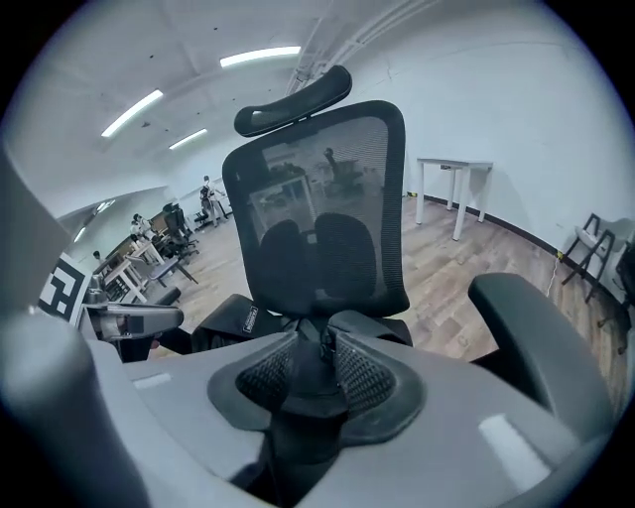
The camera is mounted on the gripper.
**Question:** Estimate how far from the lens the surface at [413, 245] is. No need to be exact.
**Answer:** The camera is 128 cm from the surface at [413, 245].

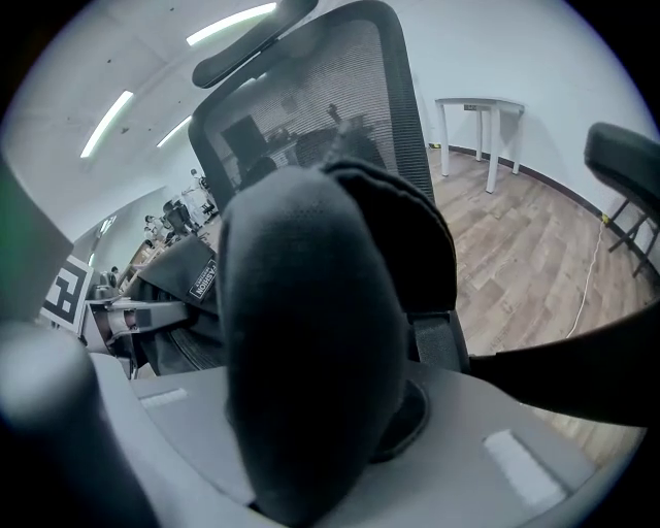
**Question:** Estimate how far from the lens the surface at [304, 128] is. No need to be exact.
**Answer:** The camera is 20 cm from the surface at [304, 128].

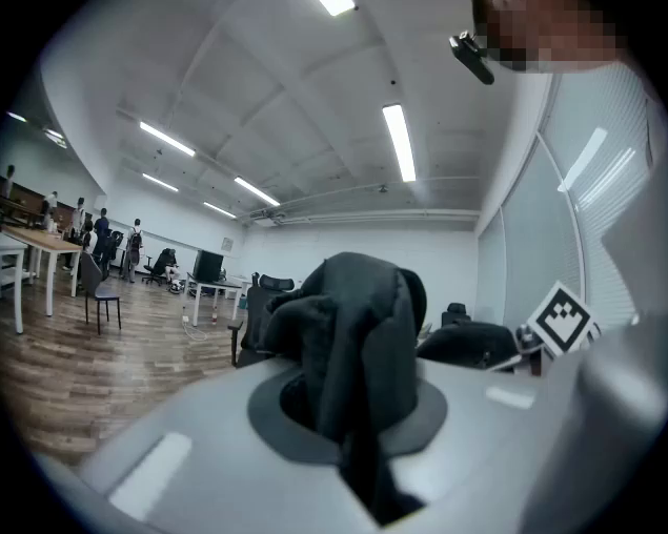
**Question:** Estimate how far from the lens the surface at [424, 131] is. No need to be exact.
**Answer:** The camera is 186 cm from the surface at [424, 131].

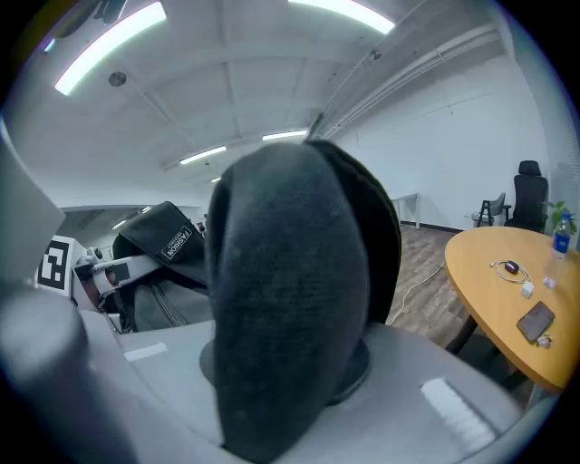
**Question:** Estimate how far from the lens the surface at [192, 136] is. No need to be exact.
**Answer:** The camera is 281 cm from the surface at [192, 136].

